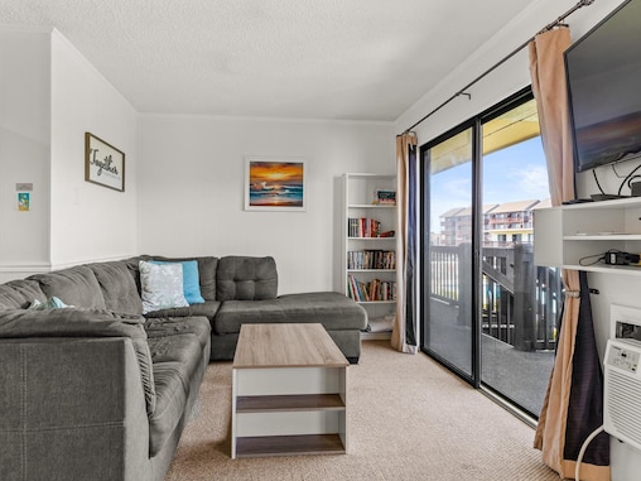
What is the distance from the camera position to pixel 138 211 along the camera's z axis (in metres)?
4.21

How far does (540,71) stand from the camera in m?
2.07

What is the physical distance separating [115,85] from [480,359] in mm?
3874

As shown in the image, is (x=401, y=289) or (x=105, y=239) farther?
(x=401, y=289)

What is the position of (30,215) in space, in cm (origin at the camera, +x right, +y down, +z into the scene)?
(-194, -17, 246)

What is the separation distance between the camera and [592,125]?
5.91ft

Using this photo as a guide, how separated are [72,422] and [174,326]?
5.15 feet

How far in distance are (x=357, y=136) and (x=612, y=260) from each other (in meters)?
3.30

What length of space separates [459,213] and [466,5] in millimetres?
1554

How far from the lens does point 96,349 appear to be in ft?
3.92

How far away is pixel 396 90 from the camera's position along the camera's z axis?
3.68 m

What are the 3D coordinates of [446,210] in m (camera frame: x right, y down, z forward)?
(1.13, -0.27, 3.61)

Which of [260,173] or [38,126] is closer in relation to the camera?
[38,126]

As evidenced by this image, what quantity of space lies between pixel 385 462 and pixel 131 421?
1.29 m

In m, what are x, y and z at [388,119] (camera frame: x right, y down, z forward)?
(0.77, -1.40, 4.57)

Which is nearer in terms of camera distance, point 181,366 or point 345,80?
point 181,366

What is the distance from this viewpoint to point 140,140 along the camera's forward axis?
13.8ft

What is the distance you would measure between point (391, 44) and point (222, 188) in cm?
237

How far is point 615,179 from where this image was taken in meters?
1.85

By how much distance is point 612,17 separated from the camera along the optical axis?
1658 millimetres

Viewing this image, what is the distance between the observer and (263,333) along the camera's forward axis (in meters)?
2.54

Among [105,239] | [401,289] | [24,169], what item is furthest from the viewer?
[401,289]

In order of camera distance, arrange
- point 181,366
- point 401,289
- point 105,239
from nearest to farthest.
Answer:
point 181,366 → point 105,239 → point 401,289
